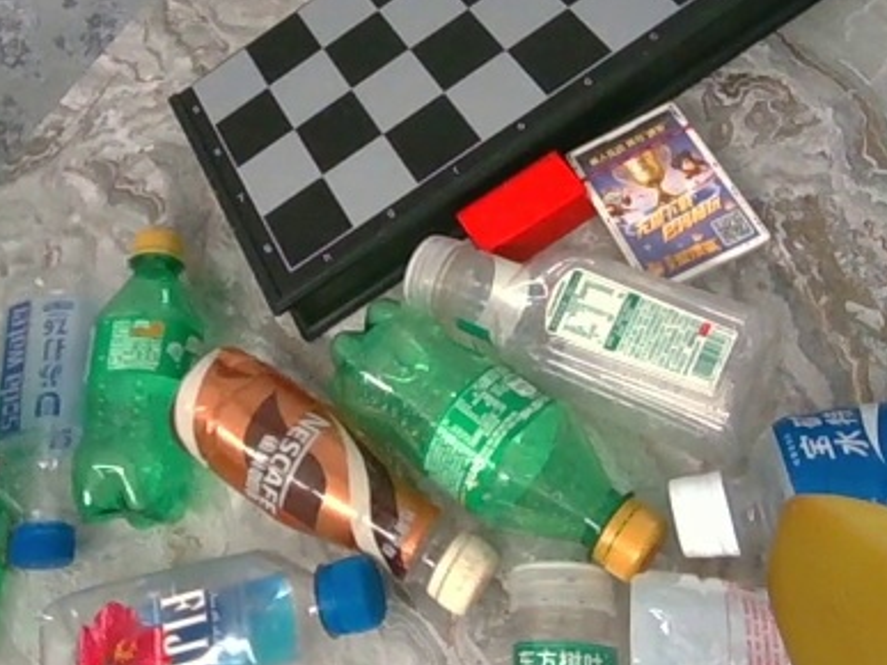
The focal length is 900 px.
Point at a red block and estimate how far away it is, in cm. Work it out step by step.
Location: (539, 205)
Edge pixels: (477, 245), (579, 179)
Apparent size = √((579 − 477)² + (245 − 179)²) = 121 px
Actual size ≈ 5.9 cm
Depth = focal length × actual size / apparent size = 900 × 5.9 / 121 = 43.9 cm
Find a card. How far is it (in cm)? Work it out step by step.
Location: (677, 216)
Edge pixels: (612, 231), (718, 167)
Apparent size = √((718 − 612)² + (231 − 167)²) = 124 px
Actual size ≈ 5.8 cm
Depth = focal length × actual size / apparent size = 900 × 5.8 / 124 = 42.1 cm
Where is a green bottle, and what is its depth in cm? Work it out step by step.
Location: (498, 446)
Edge pixels: (335, 341), (656, 549)
Apparent size = √((656 − 335)² + (549 − 341)²) = 382 px
Actual size ≈ 16.0 cm
Depth = focal length × actual size / apparent size = 900 × 16.0 / 382 = 37.7 cm
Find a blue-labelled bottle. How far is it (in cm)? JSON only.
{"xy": [218, 624], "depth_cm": 38.5}
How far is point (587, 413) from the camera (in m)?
0.381
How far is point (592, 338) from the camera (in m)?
0.369
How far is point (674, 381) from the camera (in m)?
0.349
